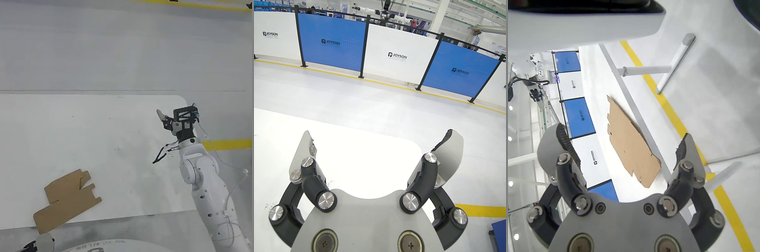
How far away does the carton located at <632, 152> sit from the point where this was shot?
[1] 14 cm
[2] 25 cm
[2]

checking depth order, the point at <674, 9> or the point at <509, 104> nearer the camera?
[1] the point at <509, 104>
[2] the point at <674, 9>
[2]

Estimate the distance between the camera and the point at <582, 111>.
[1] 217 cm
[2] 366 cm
[2]

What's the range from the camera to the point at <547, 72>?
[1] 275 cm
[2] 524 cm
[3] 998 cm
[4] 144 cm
[2]

